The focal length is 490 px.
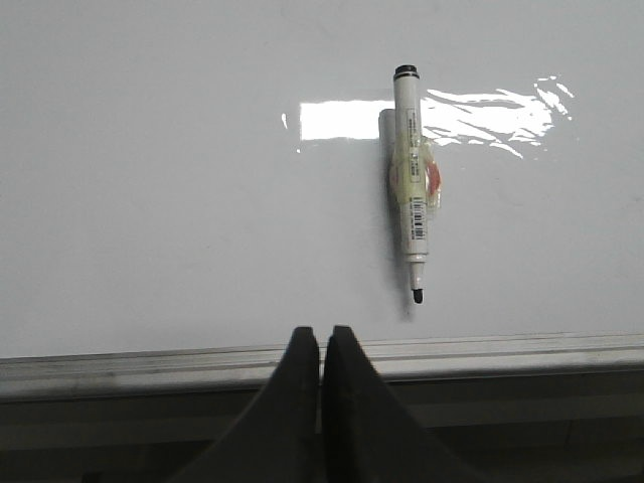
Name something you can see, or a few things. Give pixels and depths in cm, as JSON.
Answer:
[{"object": "white marker", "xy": [412, 181], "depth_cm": 28.1}, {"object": "whiteboard", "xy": [152, 181], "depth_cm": 29.6}]

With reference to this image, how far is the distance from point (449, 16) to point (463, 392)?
9.58 inches

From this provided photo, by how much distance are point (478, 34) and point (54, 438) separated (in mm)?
350

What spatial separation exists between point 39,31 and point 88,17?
3.0 centimetres

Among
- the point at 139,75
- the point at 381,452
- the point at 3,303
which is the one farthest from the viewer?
the point at 139,75

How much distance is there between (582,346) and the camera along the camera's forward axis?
289mm

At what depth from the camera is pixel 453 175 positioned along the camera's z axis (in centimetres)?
31.1

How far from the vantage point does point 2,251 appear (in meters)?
0.280

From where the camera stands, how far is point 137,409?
264mm

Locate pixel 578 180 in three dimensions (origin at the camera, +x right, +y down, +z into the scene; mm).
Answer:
(162, -26, 318)

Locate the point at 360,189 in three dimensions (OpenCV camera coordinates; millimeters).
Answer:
(23, -20, 305)

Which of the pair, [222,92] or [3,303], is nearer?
[3,303]

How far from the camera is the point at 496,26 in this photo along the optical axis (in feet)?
1.121

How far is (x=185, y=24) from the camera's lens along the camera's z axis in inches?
12.76

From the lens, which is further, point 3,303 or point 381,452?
point 3,303

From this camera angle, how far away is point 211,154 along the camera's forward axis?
30.3cm

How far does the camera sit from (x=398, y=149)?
0.951 feet

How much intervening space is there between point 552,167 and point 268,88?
7.42 inches
